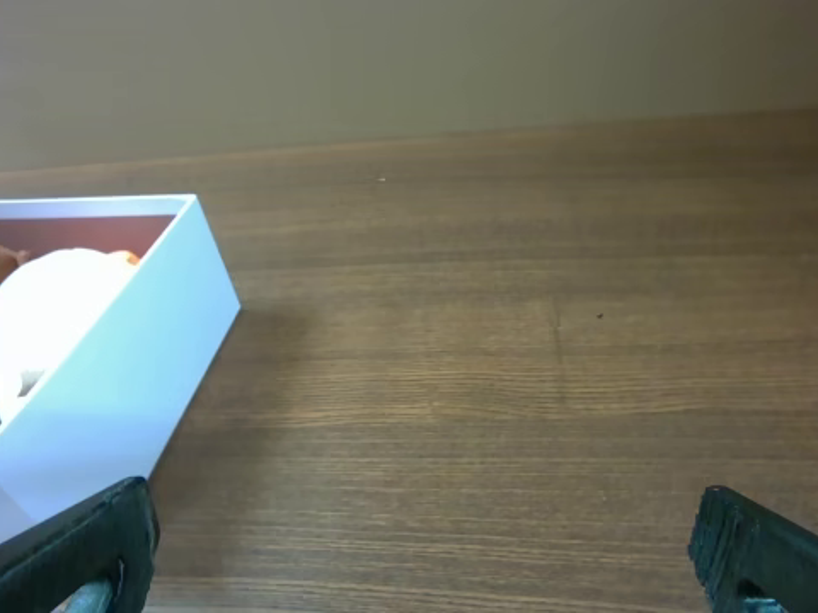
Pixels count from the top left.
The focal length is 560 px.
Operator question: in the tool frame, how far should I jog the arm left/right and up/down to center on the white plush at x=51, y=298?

left 0.211 m, then down 0.050 m

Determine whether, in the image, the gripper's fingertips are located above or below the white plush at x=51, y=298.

below

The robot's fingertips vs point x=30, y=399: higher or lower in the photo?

lower

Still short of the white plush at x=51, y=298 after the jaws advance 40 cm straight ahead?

no

